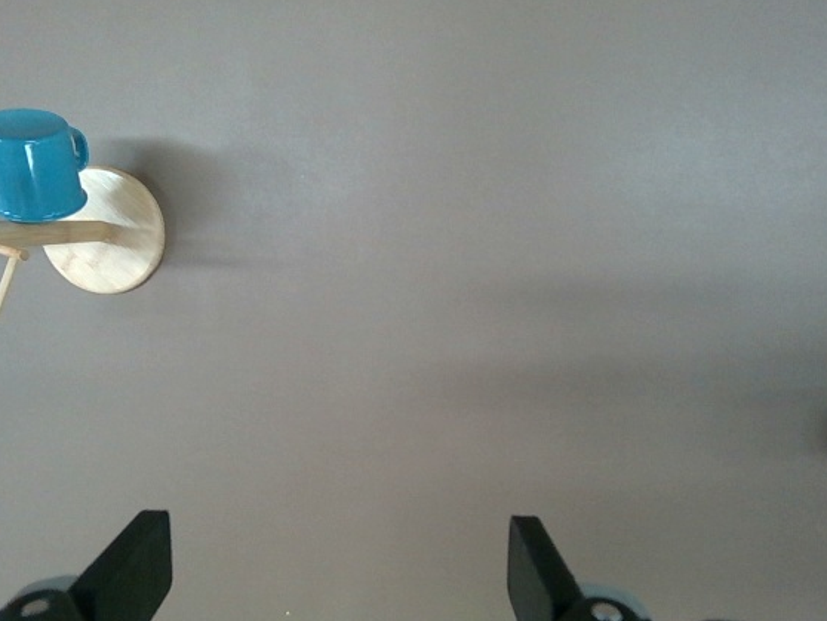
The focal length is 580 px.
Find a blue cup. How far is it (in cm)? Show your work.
Location: (34, 154)
Edge pixels: (34, 110), (34, 221)
Size in pixels = 221 - 110 = 111 px
True size: about 9.0 cm
Depth = focal length * true size / size in pixels = 580 * 9.0 / 111 = 47.0 cm
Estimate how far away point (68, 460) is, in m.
0.66
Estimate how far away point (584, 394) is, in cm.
61.5
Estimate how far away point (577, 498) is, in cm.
63.8
